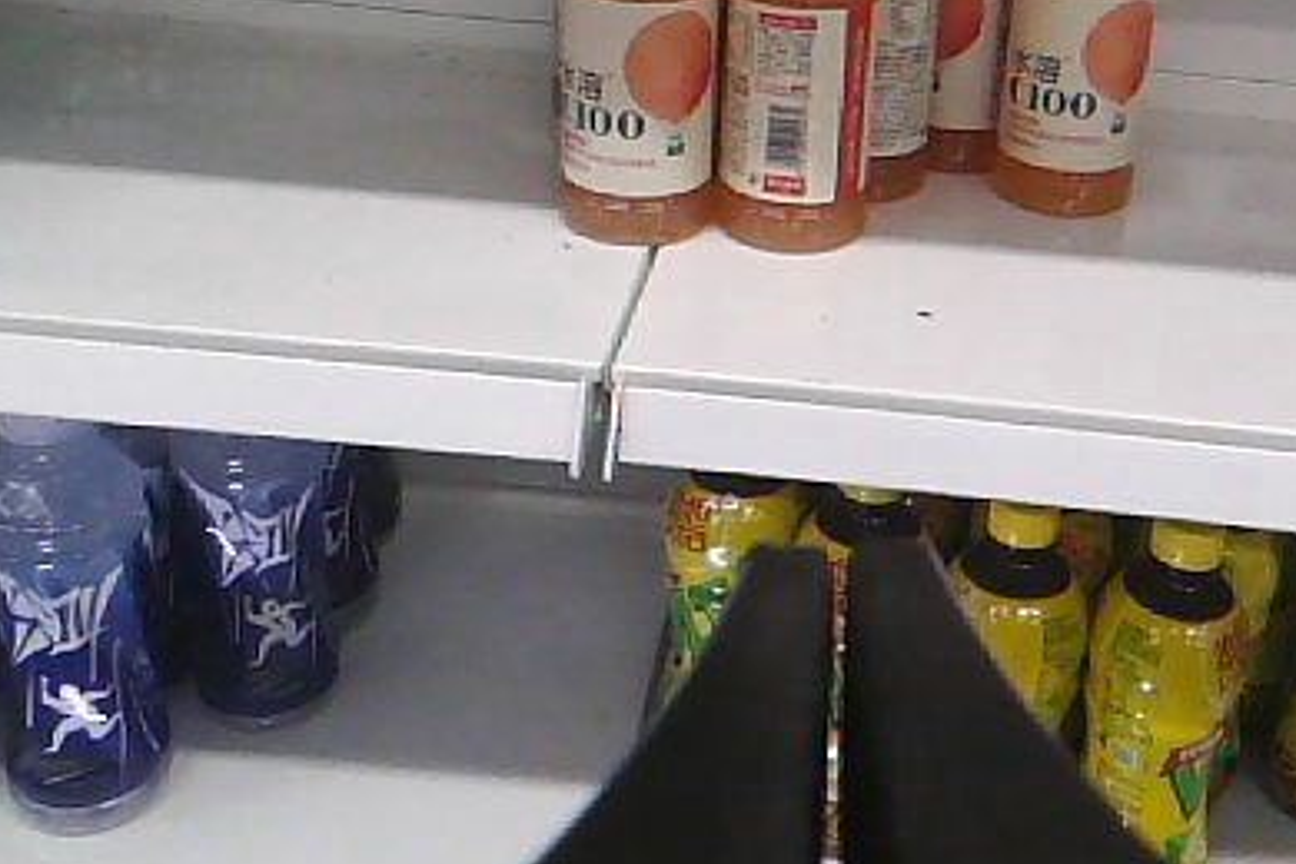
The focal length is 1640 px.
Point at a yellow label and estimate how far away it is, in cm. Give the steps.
Position in the image: (1164, 679)
Edges: (1091, 717), (1221, 743)
Size in the image = √((1221 − 1091)² + (743 − 717)²) = 133 px
Actual size ≈ 5.5 cm
Distance = focal length × actual size ÷ size in the image = 1640 × 5.5 ÷ 133 = 67.8 cm
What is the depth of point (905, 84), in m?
0.713
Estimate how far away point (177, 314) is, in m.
0.602
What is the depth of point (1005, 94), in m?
0.741
